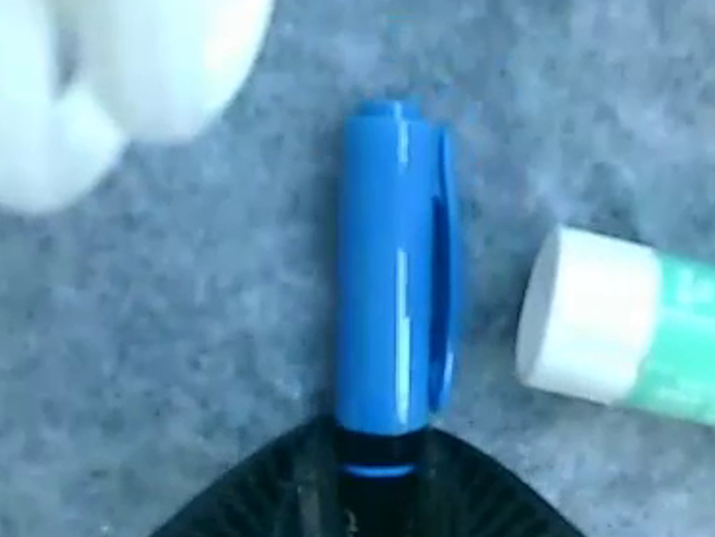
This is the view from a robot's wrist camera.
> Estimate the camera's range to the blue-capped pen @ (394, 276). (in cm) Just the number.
10.8
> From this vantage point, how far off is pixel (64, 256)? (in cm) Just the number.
11.7
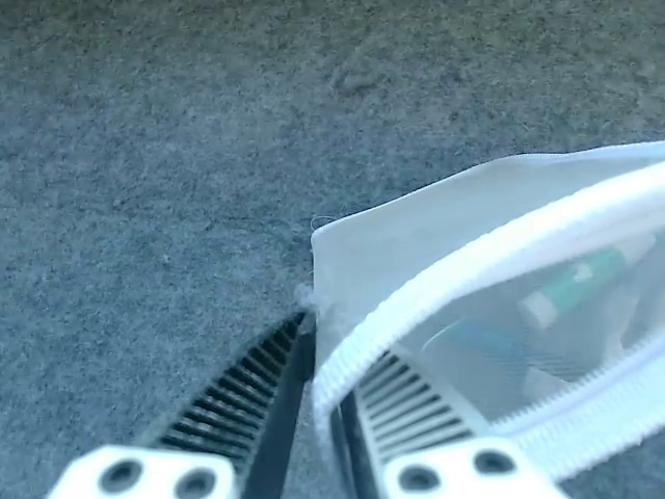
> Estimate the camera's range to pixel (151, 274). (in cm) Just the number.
31.7
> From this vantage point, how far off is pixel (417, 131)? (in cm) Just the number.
31.8
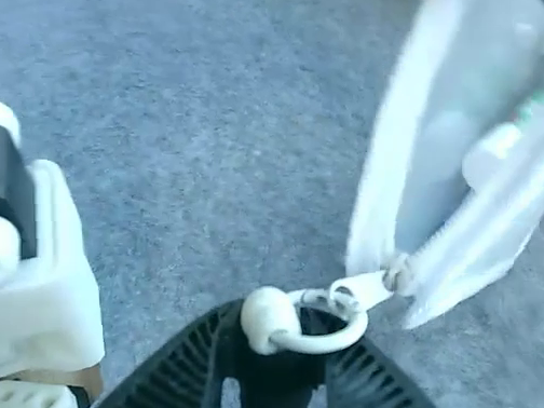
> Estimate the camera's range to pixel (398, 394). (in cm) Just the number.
8.8
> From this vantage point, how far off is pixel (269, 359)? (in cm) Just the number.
11.0
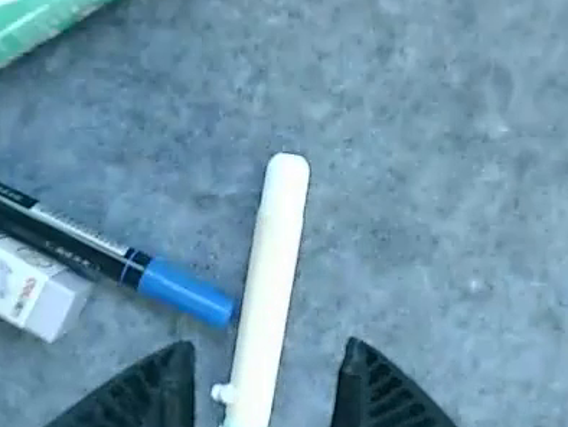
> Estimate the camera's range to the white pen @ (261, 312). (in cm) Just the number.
16.8
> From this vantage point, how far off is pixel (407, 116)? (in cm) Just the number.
17.4
